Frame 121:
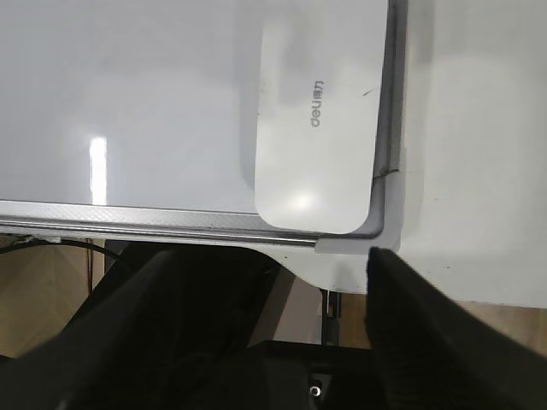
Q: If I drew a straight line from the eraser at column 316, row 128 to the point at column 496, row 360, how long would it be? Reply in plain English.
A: The eraser at column 316, row 128 and the point at column 496, row 360 sit about 15.5 cm from each other.
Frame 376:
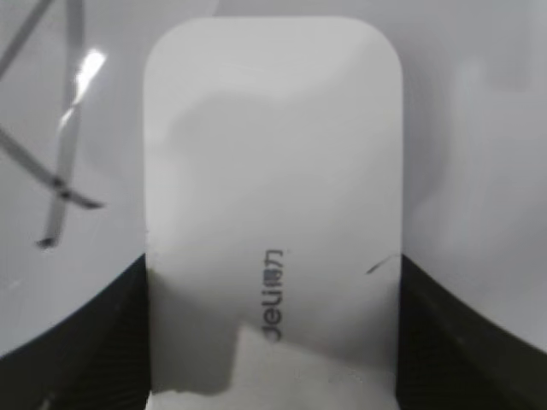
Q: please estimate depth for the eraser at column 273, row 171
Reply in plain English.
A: In camera coordinates, the eraser at column 273, row 171 has a depth of 10.2 cm.
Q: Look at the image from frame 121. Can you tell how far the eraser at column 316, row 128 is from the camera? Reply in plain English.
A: The distance from the camera to the eraser at column 316, row 128 comes out to 21.2 cm.
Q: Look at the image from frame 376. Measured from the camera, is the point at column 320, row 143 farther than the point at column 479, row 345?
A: yes
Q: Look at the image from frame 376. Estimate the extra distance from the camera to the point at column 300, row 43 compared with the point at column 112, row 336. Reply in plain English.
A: The point at column 300, row 43 is more remote from the camera than the point at column 112, row 336 by 2.2 cm.
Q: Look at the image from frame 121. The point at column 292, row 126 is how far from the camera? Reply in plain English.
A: The z-distance from the camera to the point at column 292, row 126 is 21.4 cm.
